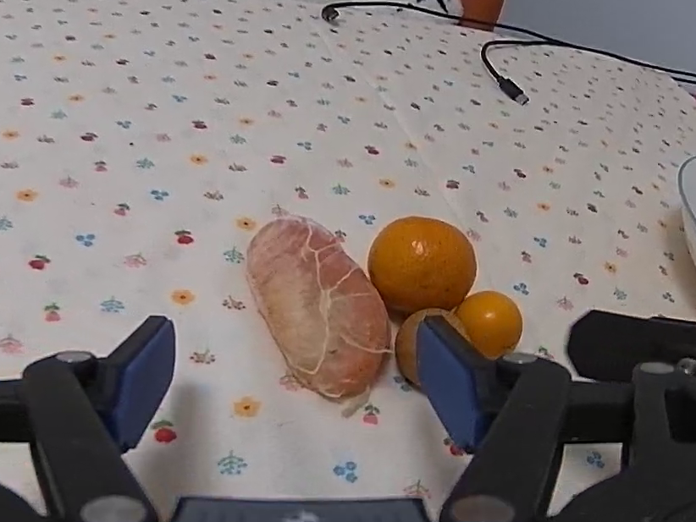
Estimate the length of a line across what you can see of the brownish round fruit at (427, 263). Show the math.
Actual size ≈ 3.8 cm
Endpoints: (367, 271), (475, 257)
Apparent size = √((475 − 367)² + (271 − 257)²) = 109 px
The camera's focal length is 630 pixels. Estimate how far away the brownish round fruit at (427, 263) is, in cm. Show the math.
Distance = focal length × actual size ÷ apparent size = 630 × 3.8 ÷ 109 = 22.0 cm
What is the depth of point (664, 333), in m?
0.13
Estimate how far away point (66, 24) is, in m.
0.38
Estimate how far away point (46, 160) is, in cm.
25.6
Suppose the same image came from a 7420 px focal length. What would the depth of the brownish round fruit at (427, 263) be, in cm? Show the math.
Distance = focal length × actual size ÷ apparent size = 7420 × 3.8 ÷ 109 = 258.7 cm
